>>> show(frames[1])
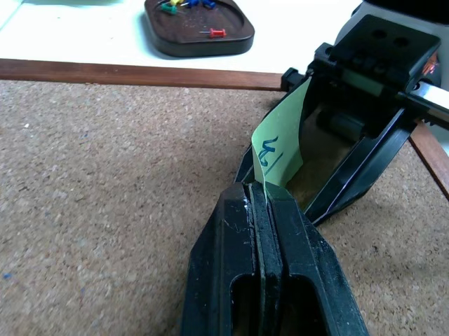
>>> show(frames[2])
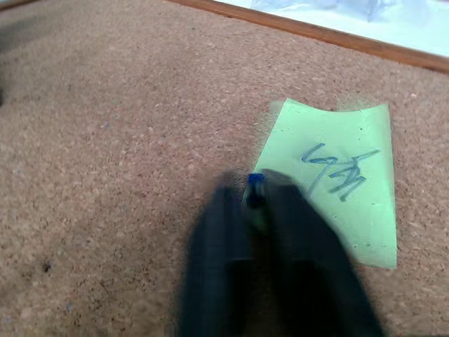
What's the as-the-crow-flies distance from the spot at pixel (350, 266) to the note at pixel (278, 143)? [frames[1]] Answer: Close to 6.3 centimetres.
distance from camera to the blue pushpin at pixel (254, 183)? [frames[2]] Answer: 9.7 centimetres, roughly.
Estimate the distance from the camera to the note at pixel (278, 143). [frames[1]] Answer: Approximately 11.5 centimetres.
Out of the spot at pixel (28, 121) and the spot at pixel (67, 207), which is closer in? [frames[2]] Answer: The spot at pixel (67, 207) is nearer the lens.
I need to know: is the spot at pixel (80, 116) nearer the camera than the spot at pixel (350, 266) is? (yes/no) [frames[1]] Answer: No.
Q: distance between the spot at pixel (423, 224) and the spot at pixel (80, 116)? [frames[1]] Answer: I get 19.2 centimetres.
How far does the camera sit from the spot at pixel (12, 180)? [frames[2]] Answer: Around 11.4 centimetres.
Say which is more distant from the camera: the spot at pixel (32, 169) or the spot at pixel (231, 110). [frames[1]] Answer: That's the spot at pixel (231, 110).
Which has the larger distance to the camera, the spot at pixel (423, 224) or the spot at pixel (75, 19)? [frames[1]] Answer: The spot at pixel (75, 19) is further away.
